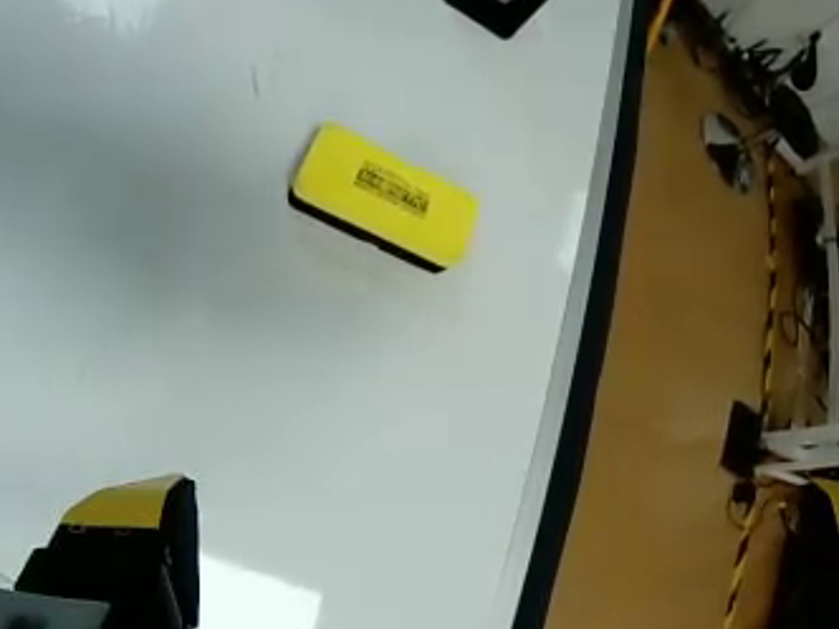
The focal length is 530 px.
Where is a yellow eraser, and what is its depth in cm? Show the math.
Pixel: (352, 185)
Endpoints: (303, 159), (468, 242)
Size in pixels = sqrt((468 - 303)**2 + (242 - 159)**2) = 185 px
Real size ~ 10.9 cm
Depth = focal length * real size / size in pixels = 530 * 10.9 / 185 = 31.2 cm
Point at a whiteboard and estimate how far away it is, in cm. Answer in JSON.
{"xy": [94, 299], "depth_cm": 21.9}
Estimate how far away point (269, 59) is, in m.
0.312
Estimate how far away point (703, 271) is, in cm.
177.9
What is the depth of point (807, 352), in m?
2.044
